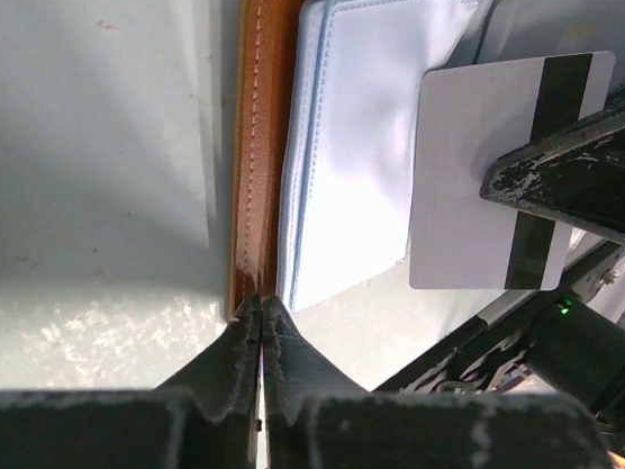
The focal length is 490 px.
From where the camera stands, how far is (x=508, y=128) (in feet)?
0.52

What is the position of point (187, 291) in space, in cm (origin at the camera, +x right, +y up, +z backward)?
(-3.6, -1.6, -13.5)

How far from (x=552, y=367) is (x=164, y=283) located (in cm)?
31.4

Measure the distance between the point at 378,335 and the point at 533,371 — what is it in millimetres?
194

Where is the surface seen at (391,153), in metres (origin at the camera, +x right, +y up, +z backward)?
(0.024, 0.025, -0.153)

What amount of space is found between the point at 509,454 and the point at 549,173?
14.4cm

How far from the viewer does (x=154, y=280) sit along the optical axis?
0.410ft

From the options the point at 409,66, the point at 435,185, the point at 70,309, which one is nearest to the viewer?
the point at 70,309

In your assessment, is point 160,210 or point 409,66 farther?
point 409,66

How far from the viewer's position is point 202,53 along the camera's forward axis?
101 millimetres

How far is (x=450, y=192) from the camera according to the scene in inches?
6.67

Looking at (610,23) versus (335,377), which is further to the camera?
(610,23)

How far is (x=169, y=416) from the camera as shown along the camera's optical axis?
0.105 feet

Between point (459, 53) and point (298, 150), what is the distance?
62 mm

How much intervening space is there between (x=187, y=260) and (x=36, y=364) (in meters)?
0.05

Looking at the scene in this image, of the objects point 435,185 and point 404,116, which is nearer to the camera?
point 404,116

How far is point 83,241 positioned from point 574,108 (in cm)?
14.6

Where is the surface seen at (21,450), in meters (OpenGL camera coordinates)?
(-0.019, -0.014, -0.029)

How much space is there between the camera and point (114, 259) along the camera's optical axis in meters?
0.11

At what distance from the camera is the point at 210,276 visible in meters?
0.14

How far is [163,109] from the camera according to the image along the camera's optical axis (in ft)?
0.33

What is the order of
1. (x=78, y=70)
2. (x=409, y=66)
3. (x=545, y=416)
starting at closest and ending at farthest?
(x=545, y=416) → (x=78, y=70) → (x=409, y=66)

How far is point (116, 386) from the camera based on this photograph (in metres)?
0.14
